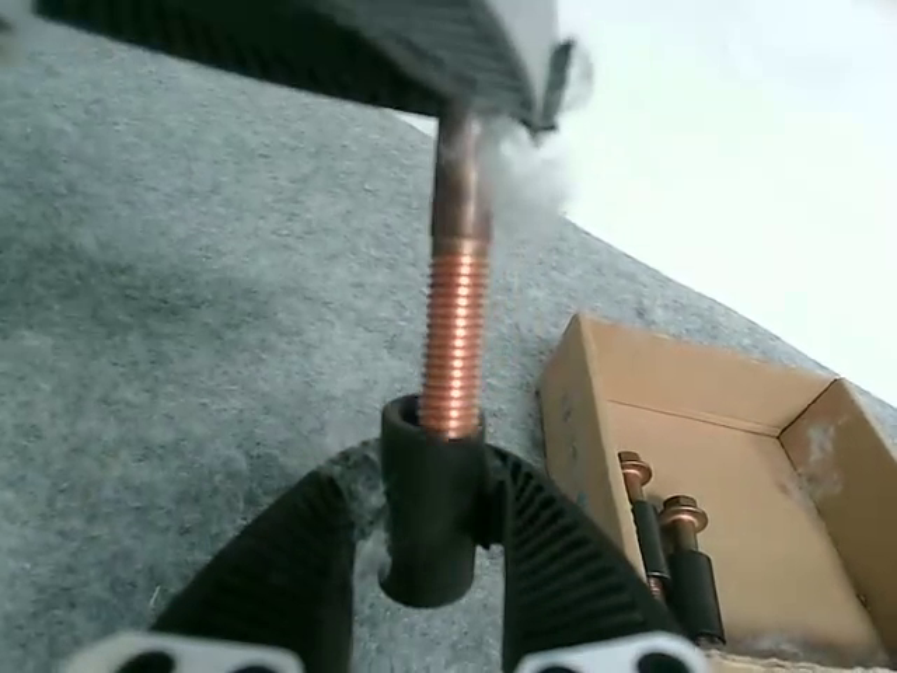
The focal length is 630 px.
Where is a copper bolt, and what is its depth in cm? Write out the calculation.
Position in the image: (463, 218)
Endpoints: (448, 438), (469, 112)
Size in pixels = √((469 − 448)² + (438 − 112)²) = 327 px
Real size ≈ 5.2 cm
Depth = focal length × real size / size in pixels = 630 × 5.2 / 327 = 10.0 cm
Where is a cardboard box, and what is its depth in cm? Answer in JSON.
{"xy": [777, 449], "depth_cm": 34.9}
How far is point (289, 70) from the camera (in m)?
0.099
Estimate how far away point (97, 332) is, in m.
0.266
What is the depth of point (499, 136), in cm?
9.5
